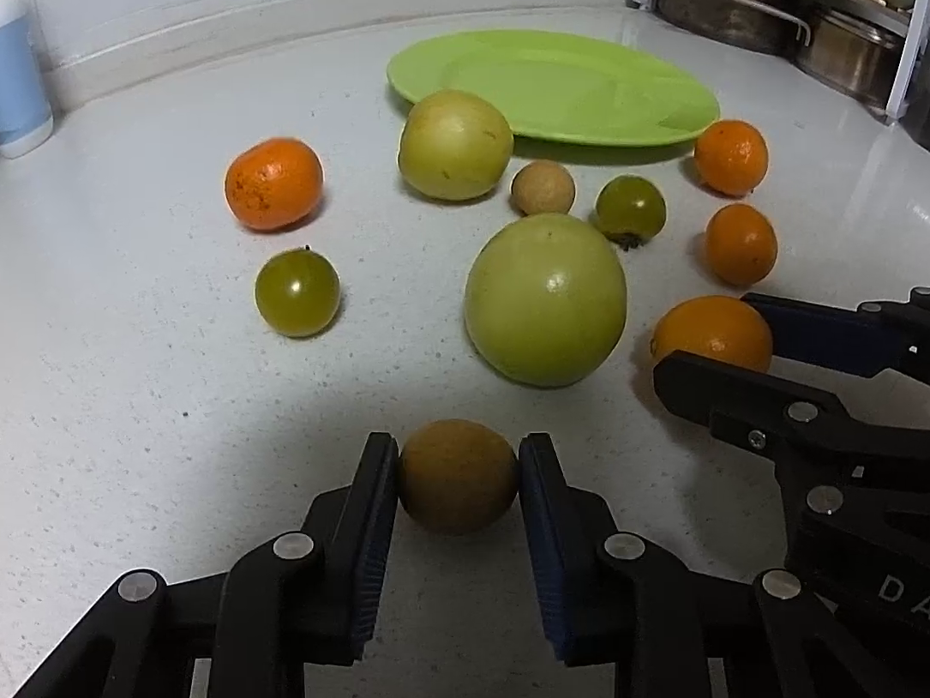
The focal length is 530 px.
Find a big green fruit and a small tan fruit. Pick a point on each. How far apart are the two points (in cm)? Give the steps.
Big green fruit: at (544, 299), depth ≈ 13.6 cm
Small tan fruit: at (459, 476), depth ≈ 10.4 cm
Gap in the image plane ≈ 4.3 cm
Depth gap = 13.6 - 10.4 = 3.2 cm
Straight-line distance = sqrt(gap in the image plane^2 + depth gap^2) = sqrt(4.3^2 + 3.2^2) = 5.4 cm
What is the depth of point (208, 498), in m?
0.128
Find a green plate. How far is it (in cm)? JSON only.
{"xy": [554, 87], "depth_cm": 33.3}
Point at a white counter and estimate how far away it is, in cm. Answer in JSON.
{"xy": [34, 461], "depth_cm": 12.8}
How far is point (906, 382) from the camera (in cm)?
15.7
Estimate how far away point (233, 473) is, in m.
0.134
